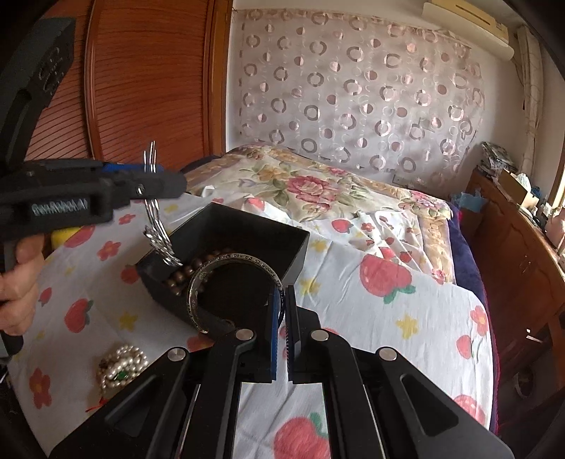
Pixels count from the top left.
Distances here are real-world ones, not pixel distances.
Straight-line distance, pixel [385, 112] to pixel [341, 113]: 384 mm.
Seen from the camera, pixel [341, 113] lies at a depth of 1614 mm.
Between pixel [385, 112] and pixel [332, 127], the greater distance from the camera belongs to pixel [332, 127].
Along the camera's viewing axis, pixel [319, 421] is 127 mm out.
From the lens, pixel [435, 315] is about 207 mm away.
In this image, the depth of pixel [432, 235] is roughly 795 mm.
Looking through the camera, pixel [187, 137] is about 1024 mm away.
